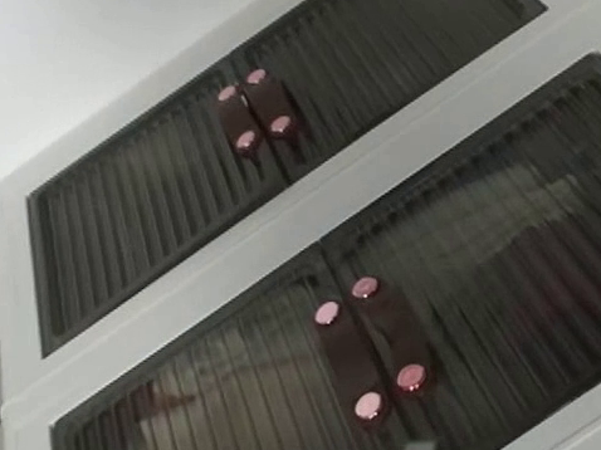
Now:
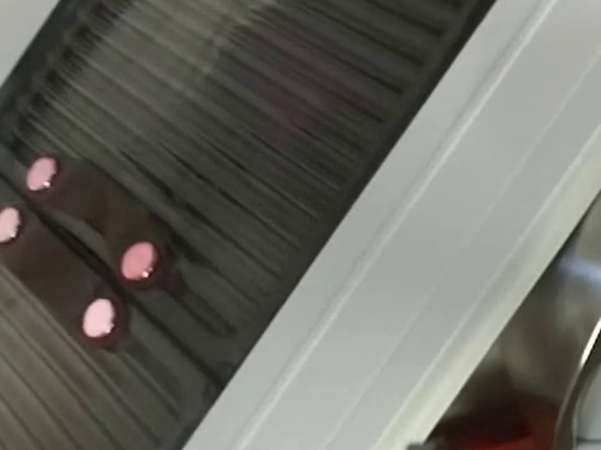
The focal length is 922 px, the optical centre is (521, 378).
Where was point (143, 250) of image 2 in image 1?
[417, 370]
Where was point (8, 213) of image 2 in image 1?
[331, 304]
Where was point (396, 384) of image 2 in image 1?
out of view
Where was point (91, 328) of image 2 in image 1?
[360, 410]
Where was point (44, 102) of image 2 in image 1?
[380, 231]
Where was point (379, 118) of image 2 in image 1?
out of view
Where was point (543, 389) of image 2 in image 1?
out of view
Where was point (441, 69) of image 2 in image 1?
out of view
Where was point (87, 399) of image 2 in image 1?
out of view
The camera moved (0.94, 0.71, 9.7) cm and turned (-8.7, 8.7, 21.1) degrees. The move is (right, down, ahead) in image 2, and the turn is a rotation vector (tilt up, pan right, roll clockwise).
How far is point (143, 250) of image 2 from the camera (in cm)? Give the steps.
Match in image 1: (417, 370)
Lens distortion: small
Without the rotation = (417, 370) rotated by (8.7, -8.7, -21.1) degrees = (251, 295)
Disparity in x = 251 − 143 = 108 px
Pixels from centre = 251 − 521 = -270 px
Depth = (focal length × move right − pixels from centre × move ahead) ÷ disparity = (922 × 0.94 − (-270) × 9.7) ÷ 108 = (866.68 − (-2619)) ÷ 108 = 3485.68 ÷ 108 = 32.3 cm
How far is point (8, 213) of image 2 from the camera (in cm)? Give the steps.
Match in image 1: (331, 304)
Lens distortion: small
Without the rotation = (331, 304) rotated by (8.7, -8.7, -21.1) degrees = (135, 262)
Disparity in x = 135 − 8 = 127 px
Pixels from centre = 135 − 521 = -386 px
Depth = (focal length × move right − pixels from centre × move ahead) ÷ disparity = (922 × 0.94 − (-386) × 9.7) ÷ 127 = (866.68 − (-3744.2)) ÷ 127 = 4610.88 ÷ 127 = 36.3 cm
